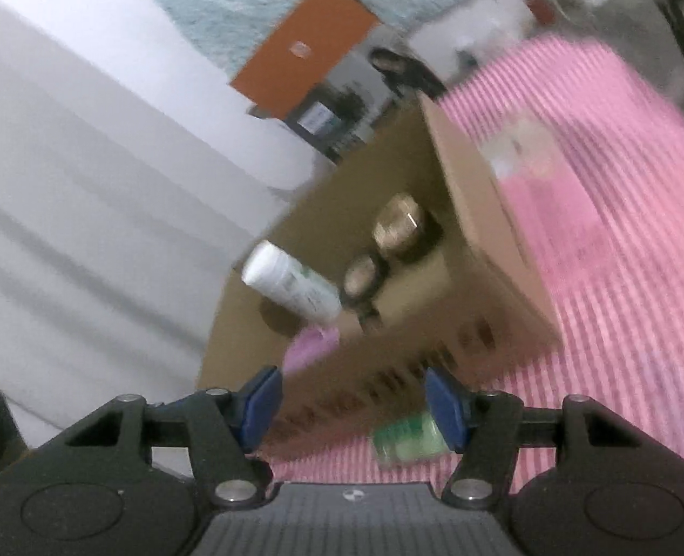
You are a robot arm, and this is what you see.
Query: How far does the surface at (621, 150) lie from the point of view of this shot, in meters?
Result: Around 0.252 meters.
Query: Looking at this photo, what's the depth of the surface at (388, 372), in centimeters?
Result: Around 25.1 centimeters.
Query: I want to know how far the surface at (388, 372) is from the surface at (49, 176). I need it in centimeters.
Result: Around 144.5 centimeters.
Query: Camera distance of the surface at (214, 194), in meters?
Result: Around 1.559 meters.
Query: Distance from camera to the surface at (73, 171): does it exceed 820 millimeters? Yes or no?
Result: Yes.
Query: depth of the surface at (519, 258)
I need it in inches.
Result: Around 9.6 inches.
